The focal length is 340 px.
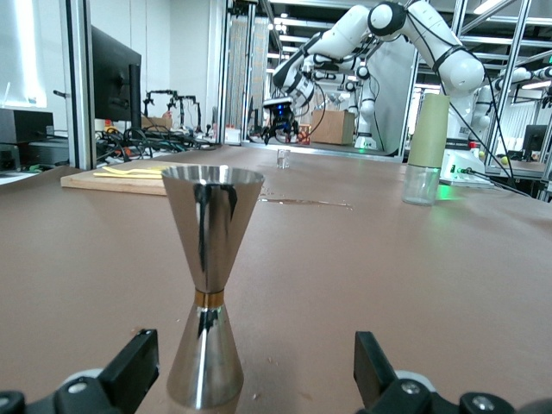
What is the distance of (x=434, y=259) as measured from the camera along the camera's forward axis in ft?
1.340

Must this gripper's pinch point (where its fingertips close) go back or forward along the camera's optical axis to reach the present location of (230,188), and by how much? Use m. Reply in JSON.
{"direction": "back", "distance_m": 0.029}

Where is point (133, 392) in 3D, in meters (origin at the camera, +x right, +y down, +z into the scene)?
(-0.055, 0.068, 0.125)

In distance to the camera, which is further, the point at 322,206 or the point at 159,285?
the point at 322,206

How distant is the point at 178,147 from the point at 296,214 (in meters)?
1.025

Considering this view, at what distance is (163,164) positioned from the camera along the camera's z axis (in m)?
0.854

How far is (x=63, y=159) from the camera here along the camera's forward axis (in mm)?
779

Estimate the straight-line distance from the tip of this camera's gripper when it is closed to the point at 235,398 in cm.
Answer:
3.9

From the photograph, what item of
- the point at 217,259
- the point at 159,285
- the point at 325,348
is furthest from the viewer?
the point at 159,285

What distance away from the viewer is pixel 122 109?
1.410 metres

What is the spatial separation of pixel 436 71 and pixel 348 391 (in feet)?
3.386

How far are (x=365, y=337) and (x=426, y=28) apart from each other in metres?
1.037

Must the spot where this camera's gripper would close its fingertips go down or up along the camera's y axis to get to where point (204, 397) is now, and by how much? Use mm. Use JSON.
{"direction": "down", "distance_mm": 30}

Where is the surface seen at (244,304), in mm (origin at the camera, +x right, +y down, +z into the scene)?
(-27, 75, 267)

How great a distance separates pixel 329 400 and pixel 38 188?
59.8cm

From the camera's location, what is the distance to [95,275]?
0.946ft

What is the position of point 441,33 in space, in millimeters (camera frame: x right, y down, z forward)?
(451, -493, 920)

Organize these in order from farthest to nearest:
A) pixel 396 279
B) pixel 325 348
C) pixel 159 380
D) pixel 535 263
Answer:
pixel 535 263
pixel 396 279
pixel 325 348
pixel 159 380

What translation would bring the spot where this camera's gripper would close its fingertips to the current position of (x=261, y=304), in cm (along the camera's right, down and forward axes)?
(-0.3, 1.4, 10.5)

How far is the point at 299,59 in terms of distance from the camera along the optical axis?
3.991ft

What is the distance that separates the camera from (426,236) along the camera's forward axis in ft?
1.647

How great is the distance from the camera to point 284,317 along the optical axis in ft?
0.833

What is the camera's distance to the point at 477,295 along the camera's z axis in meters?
0.320

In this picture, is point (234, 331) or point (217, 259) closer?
point (217, 259)

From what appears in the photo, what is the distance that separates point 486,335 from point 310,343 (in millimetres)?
140

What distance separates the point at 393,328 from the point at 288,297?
0.284 feet

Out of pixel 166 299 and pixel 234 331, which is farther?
pixel 166 299
